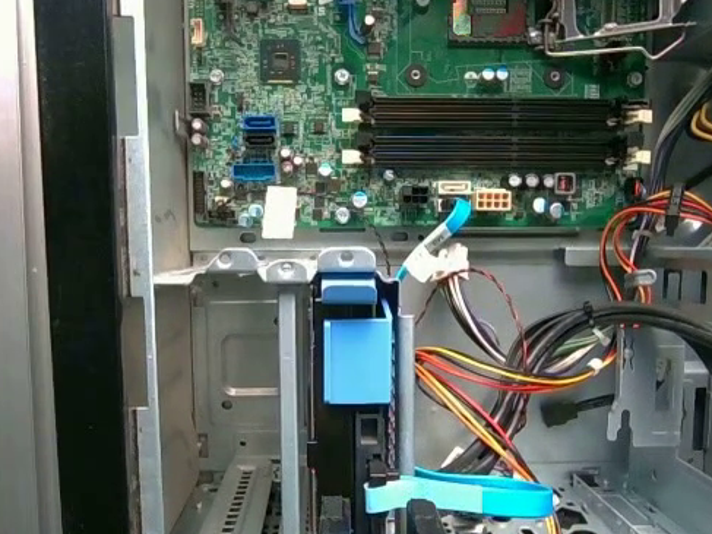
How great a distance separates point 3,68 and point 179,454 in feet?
0.766

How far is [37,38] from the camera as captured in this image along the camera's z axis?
150 millimetres

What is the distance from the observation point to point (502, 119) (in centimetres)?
31.0

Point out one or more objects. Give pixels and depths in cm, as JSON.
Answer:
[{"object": "disk", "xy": [356, 360], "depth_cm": 17.5}]

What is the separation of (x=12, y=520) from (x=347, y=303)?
293mm

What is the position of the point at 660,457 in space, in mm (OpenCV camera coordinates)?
(160, 100, 299)

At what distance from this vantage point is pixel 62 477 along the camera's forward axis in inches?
6.06

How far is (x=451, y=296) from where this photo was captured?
30.8 centimetres

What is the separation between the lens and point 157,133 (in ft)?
0.842

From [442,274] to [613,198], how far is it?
4.05 inches

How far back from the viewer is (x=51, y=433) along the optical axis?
1.077 ft

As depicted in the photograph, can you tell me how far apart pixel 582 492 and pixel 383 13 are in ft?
0.916

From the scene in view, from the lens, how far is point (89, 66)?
15.1 centimetres

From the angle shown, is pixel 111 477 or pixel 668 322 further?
pixel 668 322

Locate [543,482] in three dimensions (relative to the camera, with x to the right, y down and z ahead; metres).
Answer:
(0.110, 0.126, 0.334)

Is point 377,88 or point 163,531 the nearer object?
point 163,531

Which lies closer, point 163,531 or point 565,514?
point 163,531

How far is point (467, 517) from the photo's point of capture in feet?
0.938
